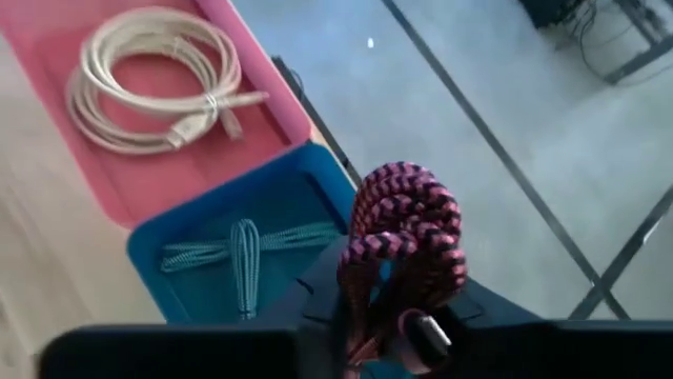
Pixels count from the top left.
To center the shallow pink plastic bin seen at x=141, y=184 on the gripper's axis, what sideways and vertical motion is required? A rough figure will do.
left by 0.20 m, down by 0.05 m
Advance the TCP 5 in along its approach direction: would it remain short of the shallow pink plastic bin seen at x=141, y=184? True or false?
true
